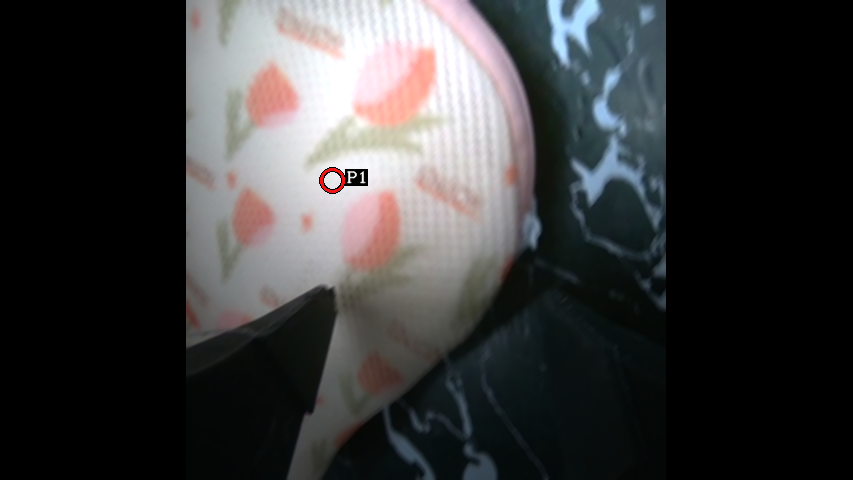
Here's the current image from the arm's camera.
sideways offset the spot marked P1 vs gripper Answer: Roughly 3.2 centimetres left.
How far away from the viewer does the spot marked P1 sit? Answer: About 14.1 centimetres.
